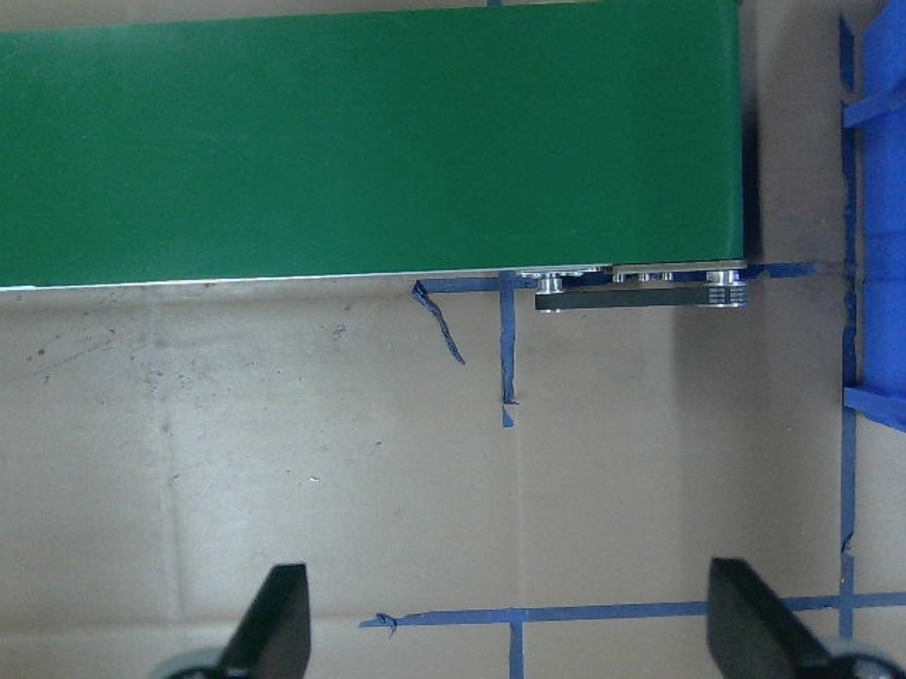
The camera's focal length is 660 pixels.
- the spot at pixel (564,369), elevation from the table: 0.0 centimetres
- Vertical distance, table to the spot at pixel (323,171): 6.7 centimetres
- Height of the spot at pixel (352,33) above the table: 6.6 centimetres
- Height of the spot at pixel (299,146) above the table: 6.7 centimetres
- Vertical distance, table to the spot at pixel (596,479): 0.0 centimetres
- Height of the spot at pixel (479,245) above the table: 6.9 centimetres
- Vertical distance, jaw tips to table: 30.8 centimetres
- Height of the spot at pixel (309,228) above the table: 6.8 centimetres
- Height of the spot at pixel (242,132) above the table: 6.6 centimetres
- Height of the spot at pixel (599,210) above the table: 6.9 centimetres
